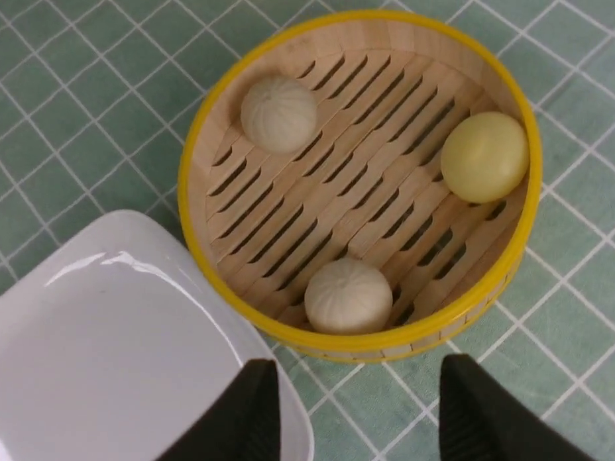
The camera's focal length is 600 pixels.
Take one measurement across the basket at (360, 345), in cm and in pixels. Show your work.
Actual span ~ 22.4 cm
Edge pixels: (238, 310), (493, 54)
Span in the image = sqrt((493 - 238)**2 + (310 - 54)**2) = 361 px
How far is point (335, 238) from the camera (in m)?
0.395
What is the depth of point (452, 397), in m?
0.104
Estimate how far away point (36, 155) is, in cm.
49.6
